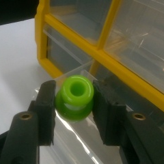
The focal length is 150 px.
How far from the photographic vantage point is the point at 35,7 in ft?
1.541

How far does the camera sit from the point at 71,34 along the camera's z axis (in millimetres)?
224

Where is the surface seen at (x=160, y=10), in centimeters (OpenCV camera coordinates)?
(6.4, -6.0, 13.4)

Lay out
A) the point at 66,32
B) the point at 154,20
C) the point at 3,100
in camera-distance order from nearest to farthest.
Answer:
the point at 154,20
the point at 66,32
the point at 3,100

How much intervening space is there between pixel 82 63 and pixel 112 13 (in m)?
0.076

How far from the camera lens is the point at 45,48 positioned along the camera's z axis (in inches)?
11.86

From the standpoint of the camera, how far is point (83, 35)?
21.3 cm

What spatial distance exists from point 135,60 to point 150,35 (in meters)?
0.030

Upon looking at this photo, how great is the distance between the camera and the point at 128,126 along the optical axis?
6.9 cm

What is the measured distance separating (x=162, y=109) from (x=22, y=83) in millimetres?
237

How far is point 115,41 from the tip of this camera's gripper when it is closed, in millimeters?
103

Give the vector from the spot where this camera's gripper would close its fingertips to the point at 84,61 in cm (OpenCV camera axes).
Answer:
(1.0, -3.6, 10.6)

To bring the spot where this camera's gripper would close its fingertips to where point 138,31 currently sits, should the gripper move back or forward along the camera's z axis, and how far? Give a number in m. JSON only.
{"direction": "forward", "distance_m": 0.051}

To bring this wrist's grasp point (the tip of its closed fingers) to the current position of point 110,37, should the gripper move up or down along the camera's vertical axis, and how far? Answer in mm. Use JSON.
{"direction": "up", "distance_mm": 61}

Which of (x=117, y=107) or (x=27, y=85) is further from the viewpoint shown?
(x=27, y=85)

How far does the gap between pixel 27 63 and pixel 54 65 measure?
7.1cm

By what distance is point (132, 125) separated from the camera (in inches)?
2.62

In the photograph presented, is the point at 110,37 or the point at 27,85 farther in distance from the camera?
the point at 27,85

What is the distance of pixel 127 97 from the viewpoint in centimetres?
19.9

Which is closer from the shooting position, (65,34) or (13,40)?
(65,34)

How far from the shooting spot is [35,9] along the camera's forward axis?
1.552 feet

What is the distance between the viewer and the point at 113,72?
0.194m

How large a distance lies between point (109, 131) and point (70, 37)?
0.583 feet

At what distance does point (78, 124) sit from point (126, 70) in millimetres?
122

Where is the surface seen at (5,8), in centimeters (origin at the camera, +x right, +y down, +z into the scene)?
(-22.4, -21.5, 40.4)

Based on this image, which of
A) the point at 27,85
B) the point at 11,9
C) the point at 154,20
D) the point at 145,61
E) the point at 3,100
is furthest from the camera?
the point at 11,9

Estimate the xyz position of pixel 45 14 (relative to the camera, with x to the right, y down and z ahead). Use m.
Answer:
(-0.063, -0.116, 0.249)
